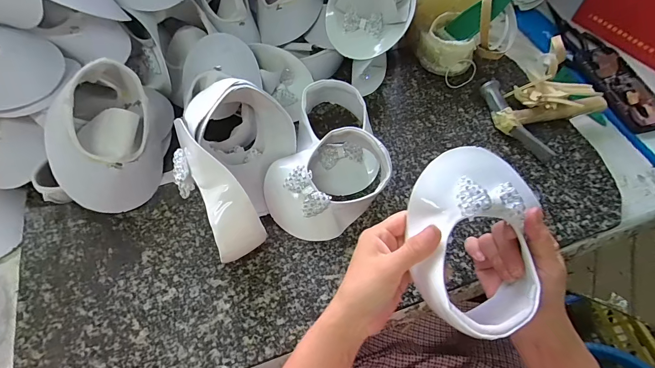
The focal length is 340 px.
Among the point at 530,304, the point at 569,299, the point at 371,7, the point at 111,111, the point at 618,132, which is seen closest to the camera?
the point at 530,304

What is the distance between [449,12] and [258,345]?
20.45 inches

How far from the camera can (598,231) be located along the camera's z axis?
42.0 cm

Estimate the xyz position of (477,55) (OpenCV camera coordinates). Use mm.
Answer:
(245, -211, 556)

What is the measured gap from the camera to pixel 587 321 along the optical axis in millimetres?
996

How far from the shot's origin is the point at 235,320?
0.351 meters

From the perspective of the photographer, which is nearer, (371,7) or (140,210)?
(140,210)

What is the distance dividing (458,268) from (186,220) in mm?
321

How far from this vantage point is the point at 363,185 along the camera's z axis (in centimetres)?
43.3

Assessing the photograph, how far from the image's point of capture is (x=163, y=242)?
0.389 m

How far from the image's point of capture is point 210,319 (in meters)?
0.350

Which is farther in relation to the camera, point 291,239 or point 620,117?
point 620,117

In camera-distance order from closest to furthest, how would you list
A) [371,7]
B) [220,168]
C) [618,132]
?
[220,168], [371,7], [618,132]

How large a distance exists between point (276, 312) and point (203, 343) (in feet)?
0.250

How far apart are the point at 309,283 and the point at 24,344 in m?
0.281

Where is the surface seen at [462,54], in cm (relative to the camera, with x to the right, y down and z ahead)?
(19.8, -19.1, 50.0)

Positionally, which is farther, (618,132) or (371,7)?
(618,132)

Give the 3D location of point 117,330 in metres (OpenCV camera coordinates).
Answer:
(-0.210, 0.147, 0.340)

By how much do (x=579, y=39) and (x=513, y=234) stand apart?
53.0cm

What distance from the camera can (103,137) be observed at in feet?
1.213

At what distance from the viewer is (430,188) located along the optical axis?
0.292m

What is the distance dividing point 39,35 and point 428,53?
49.3 cm

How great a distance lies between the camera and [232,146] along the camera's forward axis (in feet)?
1.378
